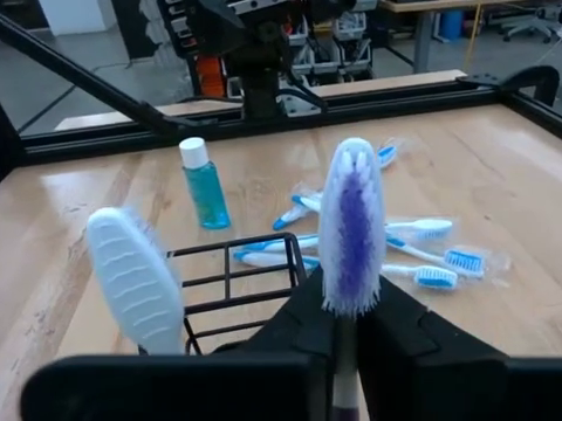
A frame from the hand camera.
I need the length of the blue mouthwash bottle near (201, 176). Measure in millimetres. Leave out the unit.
89
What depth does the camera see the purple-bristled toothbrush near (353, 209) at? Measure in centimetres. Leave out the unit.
6.9
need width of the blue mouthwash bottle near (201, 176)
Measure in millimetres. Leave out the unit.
28
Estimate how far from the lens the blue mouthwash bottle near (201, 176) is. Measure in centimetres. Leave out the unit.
33.4
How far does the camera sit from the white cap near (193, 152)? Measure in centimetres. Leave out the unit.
32.4
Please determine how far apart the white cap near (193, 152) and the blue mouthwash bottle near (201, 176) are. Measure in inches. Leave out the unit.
0.9
